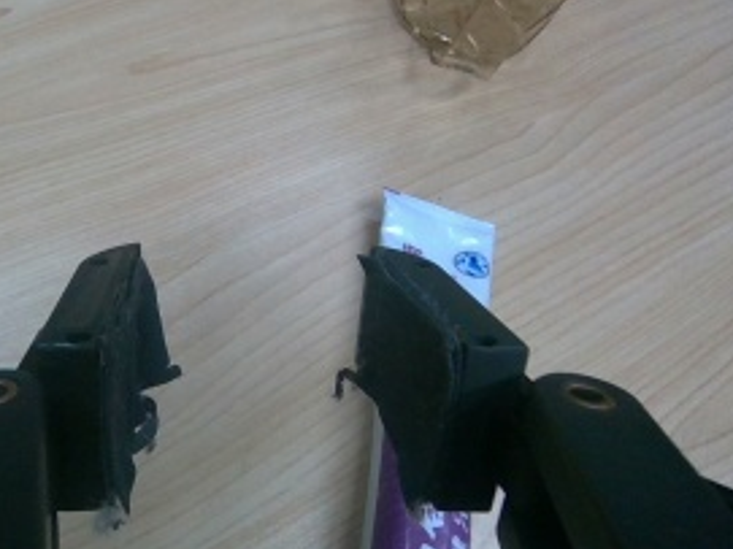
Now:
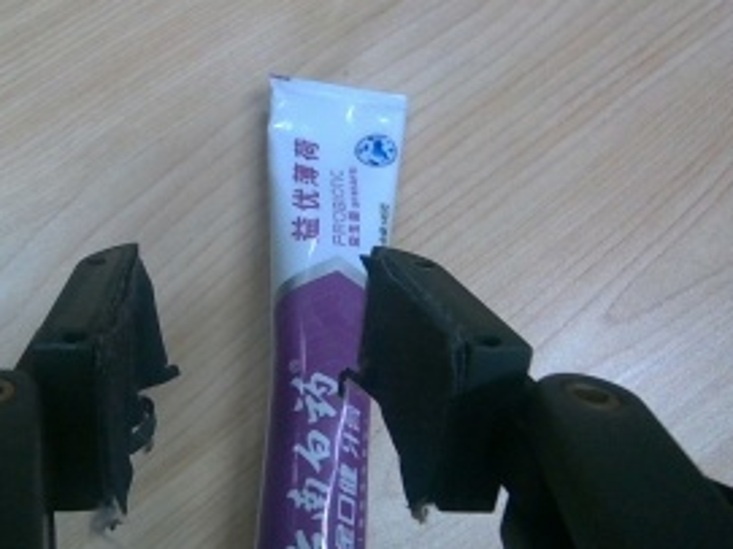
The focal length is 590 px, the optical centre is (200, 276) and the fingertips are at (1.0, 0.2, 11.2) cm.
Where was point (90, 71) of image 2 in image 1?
[221, 159]
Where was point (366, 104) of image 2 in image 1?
[462, 225]
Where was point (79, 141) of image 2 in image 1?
[207, 215]
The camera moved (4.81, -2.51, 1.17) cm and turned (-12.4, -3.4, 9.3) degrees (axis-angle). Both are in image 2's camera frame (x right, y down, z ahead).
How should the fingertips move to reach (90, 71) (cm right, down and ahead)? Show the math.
Match in image 1: (221, 159)
Lens distortion: small
Corrected for the turn = (221, 159) rotated by (12.4, 3.4, -9.3) degrees = (227, 13)
Parallax in x = 227 − 90 = 137 px
Pixels from centre = 227 − 200 = 27 px
Depth = (focal length × move right − pixels from centre × move ahead) ÷ parallax = (590 × 4.81 − 27 × 1.17) ÷ 137 = (2837.9 − 31.59) ÷ 137 = 2806.31 ÷ 137 = 20.5 cm
Right of the camera = (x − centre x) × depth ÷ focal length = (90 − 200) × 20.5 ÷ 590 = -3.8 cm
Down from the camera = (y − centre y) × depth ÷ focal length = (71 − 276) × 20.5 ÷ 590 = -7.1 cm
Offset = (right, down, depth) − fingertips = (-3.8, -7.1, 20.5) − (1.0, 0.2, 11.2) = (-4.8, -7.3, 9.3) cm
Would closing now pinch that exact spot? no
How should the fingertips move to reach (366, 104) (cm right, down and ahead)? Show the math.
Match in image 1: (462, 225)
Lens distortion: small
Corrected for the turn = (462, 225) rotated by (12.4, 3.4, -9.3) degrees = (497, 39)
Parallax in x = 497 − 366 = 131 px
Pixels from centre = 497 − 200 = 297 px
Depth = (focal length × move right − pixels from centre × move ahead) ÷ parallax = (590 × 4.81 − 297 × 1.17) ÷ 131 = (2837.9 − 347.49) ÷ 131 = 2490.41 ÷ 131 = 19.0 cm
Right of the camera = (x − centre x) × depth ÷ focal length = (366 − 200) × 19.0 ÷ 590 = 5.3 cm
Down from the camera = (y − centre y) × depth ÷ focal length = (104 − 276) × 19.0 ÷ 590 = -5.5 cm
Offset = (right, down, depth) − fingertips = (5.3, -5.5, 19.0) − (1.0, 0.2, 11.2) = (4.3, -5.7, 7.8) cm
Would closing now pinch that exact spot? no
